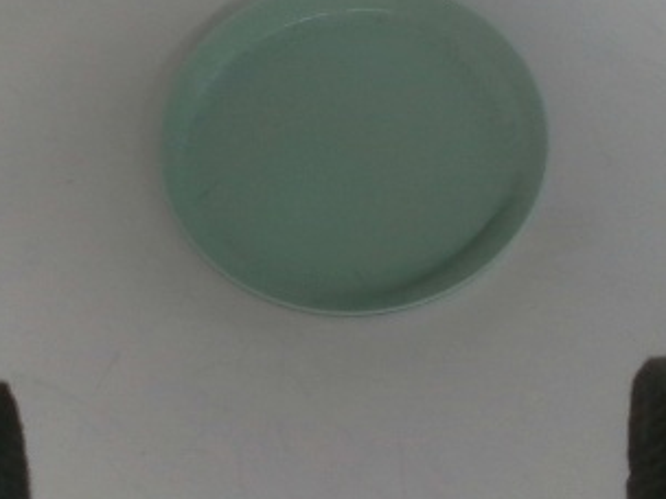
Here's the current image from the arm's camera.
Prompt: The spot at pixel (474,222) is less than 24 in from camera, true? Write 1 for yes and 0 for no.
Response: 1

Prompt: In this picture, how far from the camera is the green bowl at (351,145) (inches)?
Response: 19.8

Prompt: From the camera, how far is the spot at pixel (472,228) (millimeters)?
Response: 478

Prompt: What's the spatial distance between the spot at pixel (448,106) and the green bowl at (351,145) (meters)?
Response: 0.055

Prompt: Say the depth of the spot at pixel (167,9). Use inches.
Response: 21.9

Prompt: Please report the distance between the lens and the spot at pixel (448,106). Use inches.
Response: 20.2

